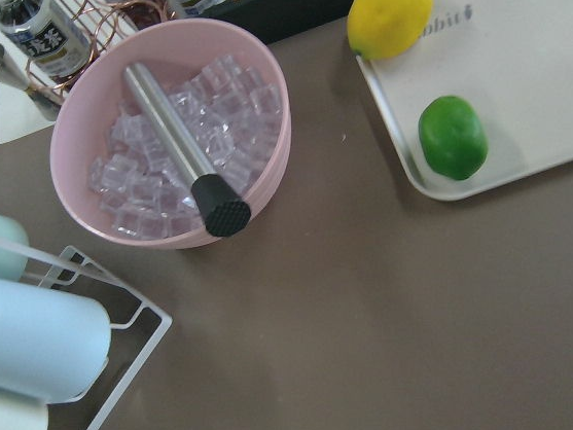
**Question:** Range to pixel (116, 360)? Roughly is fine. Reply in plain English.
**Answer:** The distance from the camera to pixel (116, 360) is 42 cm.

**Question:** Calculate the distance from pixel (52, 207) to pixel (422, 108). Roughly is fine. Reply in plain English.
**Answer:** In the real scene, pixel (52, 207) and pixel (422, 108) are separated by 37 cm, point to point.

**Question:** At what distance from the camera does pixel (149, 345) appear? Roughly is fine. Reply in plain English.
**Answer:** Pixel (149, 345) appears at a camera distance of 42 cm.

